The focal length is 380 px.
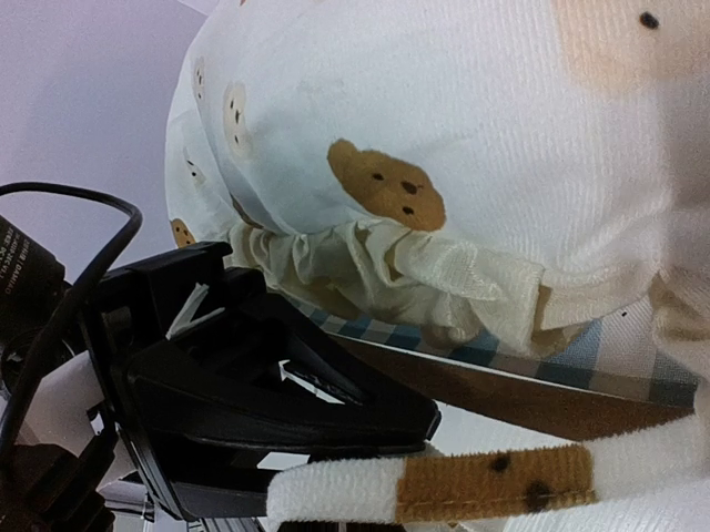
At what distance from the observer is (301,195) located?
14.5 centimetres

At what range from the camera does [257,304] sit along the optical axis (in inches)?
5.04

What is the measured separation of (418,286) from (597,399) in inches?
2.69

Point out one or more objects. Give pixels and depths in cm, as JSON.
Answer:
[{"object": "bear-print strap", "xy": [489, 487], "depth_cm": 5.3}]

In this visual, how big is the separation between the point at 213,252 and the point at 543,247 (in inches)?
4.38

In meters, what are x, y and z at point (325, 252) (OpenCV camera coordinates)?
(-0.009, -0.006, 0.166)

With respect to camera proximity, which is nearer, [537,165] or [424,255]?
[537,165]

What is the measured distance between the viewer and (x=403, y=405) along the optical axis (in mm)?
92

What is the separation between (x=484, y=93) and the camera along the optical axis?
0.064 meters

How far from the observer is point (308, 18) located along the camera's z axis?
98 millimetres

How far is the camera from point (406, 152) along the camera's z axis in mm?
86

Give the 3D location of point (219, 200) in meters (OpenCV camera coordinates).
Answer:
(-0.090, -0.047, 0.255)

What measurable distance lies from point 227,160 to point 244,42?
58mm

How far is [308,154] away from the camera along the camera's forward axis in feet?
0.385

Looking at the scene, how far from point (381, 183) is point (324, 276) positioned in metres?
0.077

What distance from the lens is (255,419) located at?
8.5 cm

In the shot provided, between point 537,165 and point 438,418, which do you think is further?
point 438,418

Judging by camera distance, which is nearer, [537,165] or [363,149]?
[537,165]
